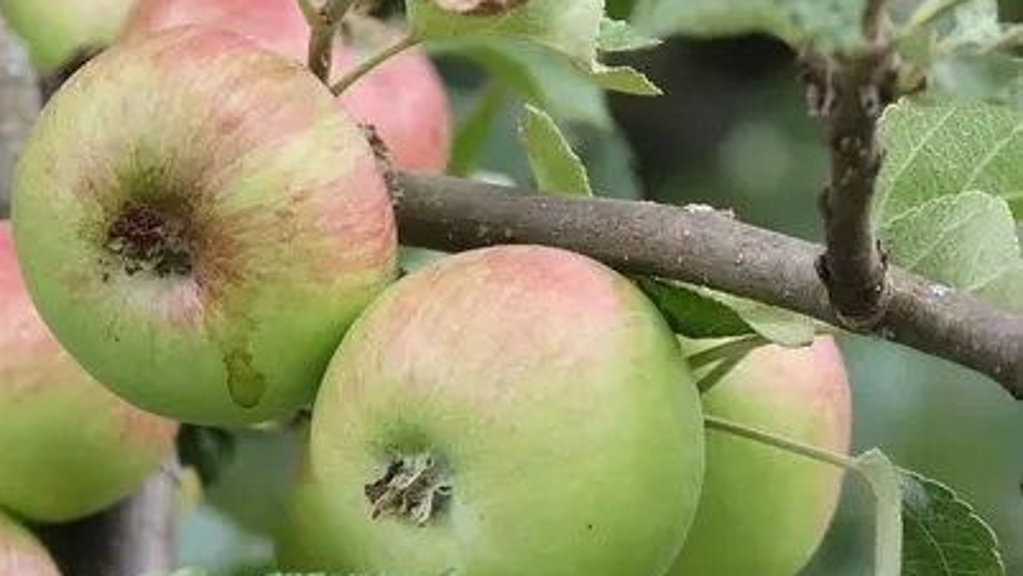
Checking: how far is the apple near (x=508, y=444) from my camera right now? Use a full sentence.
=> Seen from the camera, the apple near (x=508, y=444) lies at a depth of 57.5 centimetres.
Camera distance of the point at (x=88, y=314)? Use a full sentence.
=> The camera sees the point at (x=88, y=314) at a depth of 59.6 centimetres.
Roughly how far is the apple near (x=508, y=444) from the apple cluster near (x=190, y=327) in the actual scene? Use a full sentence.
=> The distance from the apple near (x=508, y=444) to the apple cluster near (x=190, y=327) is 6.0 centimetres.
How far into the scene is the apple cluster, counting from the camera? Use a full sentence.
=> The depth at the apple cluster is 59.1 centimetres.
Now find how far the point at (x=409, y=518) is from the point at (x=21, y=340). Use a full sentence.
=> The straight-line distance between the point at (x=21, y=340) and the point at (x=409, y=518) is 11.6 centimetres.
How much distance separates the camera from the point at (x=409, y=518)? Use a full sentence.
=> In camera coordinates, the point at (x=409, y=518) has a depth of 58.5 centimetres.
